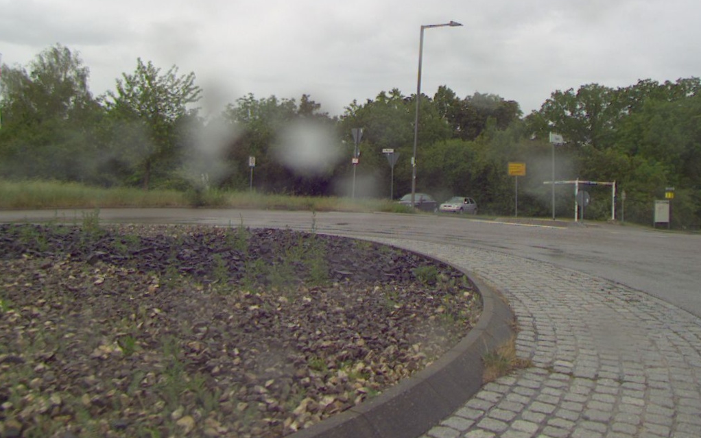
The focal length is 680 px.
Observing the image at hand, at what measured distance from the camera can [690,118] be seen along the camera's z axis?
232 ft

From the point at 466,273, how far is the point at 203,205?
16109 mm

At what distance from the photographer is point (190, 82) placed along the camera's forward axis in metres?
36.0

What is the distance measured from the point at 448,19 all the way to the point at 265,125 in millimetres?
39726

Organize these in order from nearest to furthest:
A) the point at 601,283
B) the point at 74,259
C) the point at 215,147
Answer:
the point at 74,259
the point at 601,283
the point at 215,147

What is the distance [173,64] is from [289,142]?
22.2m

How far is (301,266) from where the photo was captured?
7.94 meters

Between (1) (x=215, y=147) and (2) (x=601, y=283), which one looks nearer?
(2) (x=601, y=283)

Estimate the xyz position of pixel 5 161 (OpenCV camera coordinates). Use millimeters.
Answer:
(-25022, -3976, 47591)

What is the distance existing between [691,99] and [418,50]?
52.0 meters

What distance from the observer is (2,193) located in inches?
975

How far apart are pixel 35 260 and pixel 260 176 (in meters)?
57.5

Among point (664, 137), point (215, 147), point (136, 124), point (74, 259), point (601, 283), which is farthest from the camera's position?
point (664, 137)

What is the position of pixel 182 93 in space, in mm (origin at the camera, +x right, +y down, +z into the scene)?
(-9303, -6624, 36273)

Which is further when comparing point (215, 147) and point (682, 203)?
point (215, 147)

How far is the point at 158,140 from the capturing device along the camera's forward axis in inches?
1391

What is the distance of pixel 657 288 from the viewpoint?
8.47m

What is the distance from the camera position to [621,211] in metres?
51.6

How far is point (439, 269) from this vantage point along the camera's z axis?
845 centimetres

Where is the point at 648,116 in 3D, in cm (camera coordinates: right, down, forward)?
(3029, -1019, 6994)

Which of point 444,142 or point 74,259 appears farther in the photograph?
point 444,142

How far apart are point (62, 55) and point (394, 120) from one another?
102ft

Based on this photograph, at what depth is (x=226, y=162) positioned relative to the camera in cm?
5638
